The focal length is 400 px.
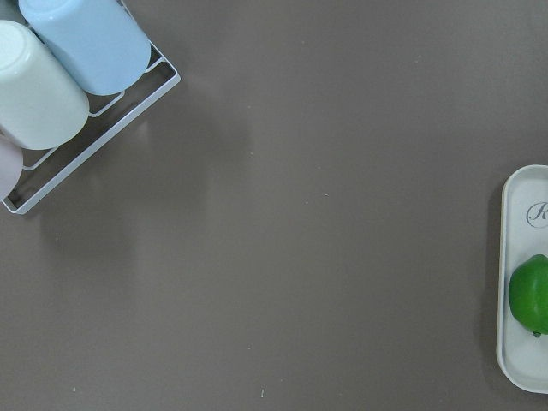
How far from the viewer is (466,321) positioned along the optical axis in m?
0.394

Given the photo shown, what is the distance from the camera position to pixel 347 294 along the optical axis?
40.0 cm

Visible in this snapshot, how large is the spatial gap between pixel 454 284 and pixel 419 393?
11.1cm

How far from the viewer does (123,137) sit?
0.426 metres

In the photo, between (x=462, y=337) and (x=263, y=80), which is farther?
(x=263, y=80)

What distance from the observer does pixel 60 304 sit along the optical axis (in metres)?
0.403

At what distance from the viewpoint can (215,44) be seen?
438mm

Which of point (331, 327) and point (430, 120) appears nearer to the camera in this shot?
point (331, 327)

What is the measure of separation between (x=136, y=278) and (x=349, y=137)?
0.265 metres

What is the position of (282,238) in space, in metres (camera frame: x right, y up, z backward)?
(0.008, -0.031, -0.409)

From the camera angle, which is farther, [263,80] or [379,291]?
[263,80]

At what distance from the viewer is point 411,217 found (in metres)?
0.409

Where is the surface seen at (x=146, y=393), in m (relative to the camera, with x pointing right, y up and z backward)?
(-0.125, -0.182, -0.390)

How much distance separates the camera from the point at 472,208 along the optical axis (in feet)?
1.343

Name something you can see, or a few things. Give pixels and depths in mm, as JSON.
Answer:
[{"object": "cup rack", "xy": [104, 144], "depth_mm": 426}]

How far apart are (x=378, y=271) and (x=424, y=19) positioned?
281 millimetres

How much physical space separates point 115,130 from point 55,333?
216 millimetres

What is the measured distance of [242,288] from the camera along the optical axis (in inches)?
15.85
